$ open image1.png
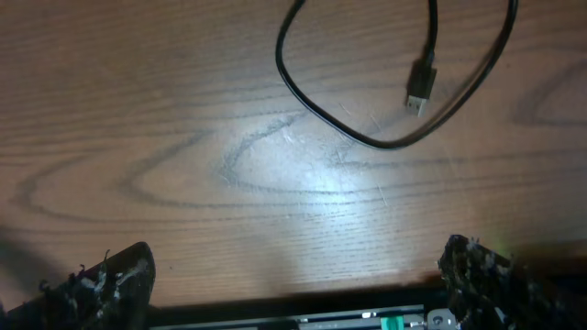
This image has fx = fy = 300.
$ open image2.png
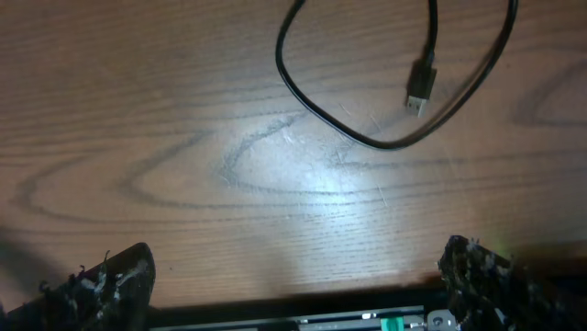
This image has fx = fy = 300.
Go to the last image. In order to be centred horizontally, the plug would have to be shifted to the left.
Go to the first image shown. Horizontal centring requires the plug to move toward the left.
